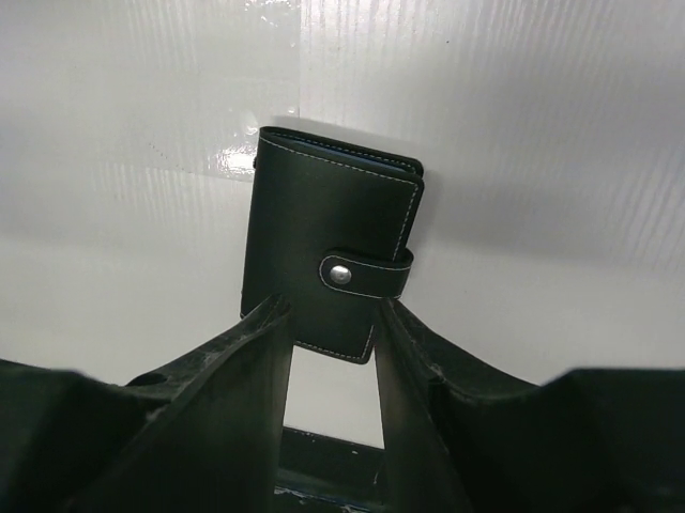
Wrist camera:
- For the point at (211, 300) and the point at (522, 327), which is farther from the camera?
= point at (211, 300)
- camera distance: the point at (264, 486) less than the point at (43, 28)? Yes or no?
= Yes
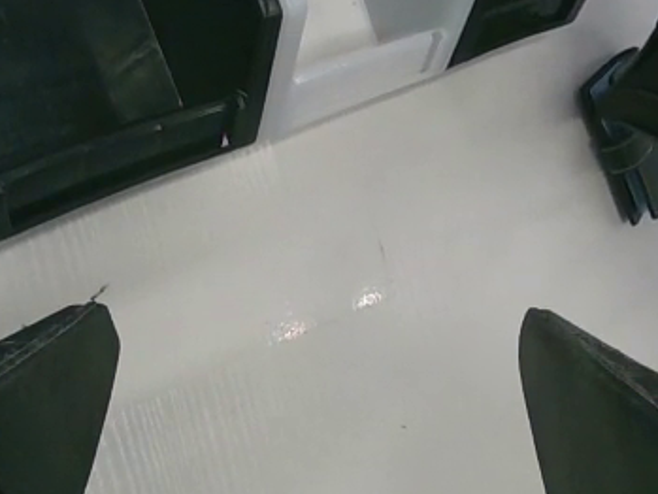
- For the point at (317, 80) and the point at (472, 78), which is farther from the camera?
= point at (472, 78)
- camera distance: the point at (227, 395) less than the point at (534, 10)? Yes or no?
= Yes
